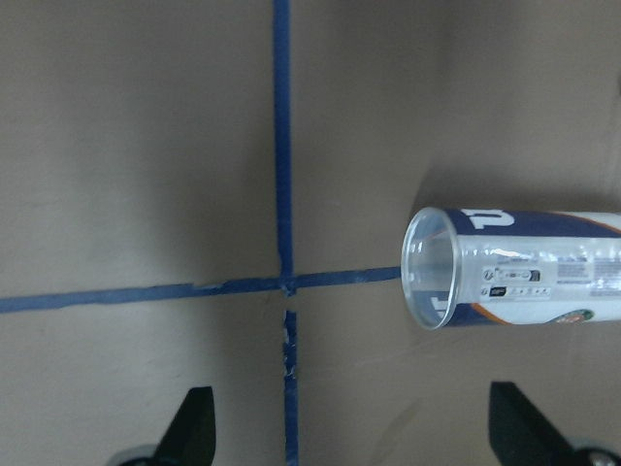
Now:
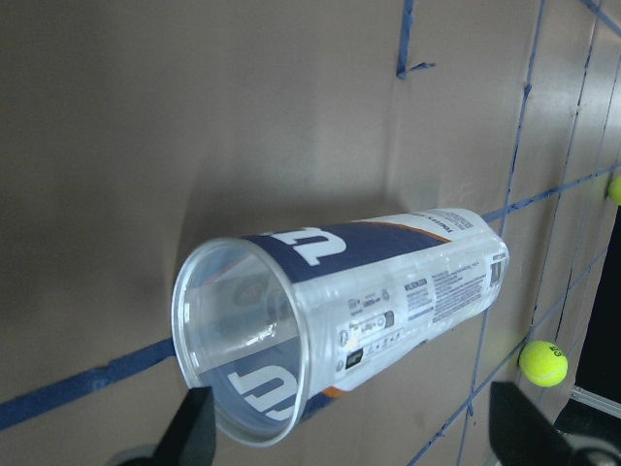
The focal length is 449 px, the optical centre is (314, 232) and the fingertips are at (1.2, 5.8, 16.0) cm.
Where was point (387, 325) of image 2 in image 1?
[532, 279]
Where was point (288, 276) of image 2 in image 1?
[457, 231]
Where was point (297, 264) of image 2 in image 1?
[466, 226]
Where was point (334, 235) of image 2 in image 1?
[509, 215]
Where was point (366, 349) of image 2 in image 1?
[509, 289]
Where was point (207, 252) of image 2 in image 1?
[424, 216]
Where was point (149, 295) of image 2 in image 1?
[391, 238]
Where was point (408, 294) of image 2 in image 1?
[559, 264]
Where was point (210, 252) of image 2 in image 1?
[425, 216]
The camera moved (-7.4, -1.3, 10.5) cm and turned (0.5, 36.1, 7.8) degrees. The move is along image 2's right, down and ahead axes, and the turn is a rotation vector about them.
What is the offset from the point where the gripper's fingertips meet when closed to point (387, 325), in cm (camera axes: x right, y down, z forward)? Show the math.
In image 1: (532, 279)
Lens distortion: small
Corrected for the turn = (532, 279) rotated by (-0.5, -36.1, -7.8) degrees = (238, 270)
Disparity in x = 238 - 387 = -149 px
Pixels from centre = 238 - 314 = -76 px
Depth = (focal length * move right - pixels from centre * move ahead) / disparity = (449 * (-7.4) - (-76) * 10.5) / (-149) = (-3322.6 - (-798)) / (-149) = -2524.6 / (-149) = 16.9 cm
Right of the camera = (x - centre x) * depth / focal length = (387 - 314) * 16.9 / 449 = 2.7 cm
Down from the camera = (y - centre y) * depth / focal length = (325 - 232) * 16.9 / 449 = 3.5 cm
From the fingertips = (right, down, depth) - fingertips = (2.7, 3.5, 16.9) - (1.2, 5.8, 16.0) = (1.5, -2.3, 0.9) cm
Between the fingers? no
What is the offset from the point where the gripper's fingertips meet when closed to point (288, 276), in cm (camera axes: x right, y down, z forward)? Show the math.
In image 1: (457, 231)
Lens distortion: small
Corrected for the turn = (457, 231) rotated by (-0.5, -36.1, -7.8) degrees = (164, 236)
Disparity in x = 164 - 288 = -124 px
Pixels from centre = 164 - 314 = -150 px
Depth = (focal length * move right - pixels from centre * move ahead) / disparity = (449 * (-7.4) - (-150) * 10.5) / (-124) = (-3322.6 - (-1575)) / (-124) = -1747.6 / (-124) = 14.1 cm
Right of the camera = (x - centre x) * depth / focal length = (288 - 314) * 14.1 / 449 = -0.8 cm
Down from the camera = (y - centre y) * depth / focal length = (276 - 232) * 14.1 / 449 = 1.4 cm
From the fingertips = (right, down, depth) - fingertips = (-0.8, 1.4, 14.1) - (1.2, 5.8, 16.0) = (-2.0, -4.4, -1.9) cm
Between the fingers? no
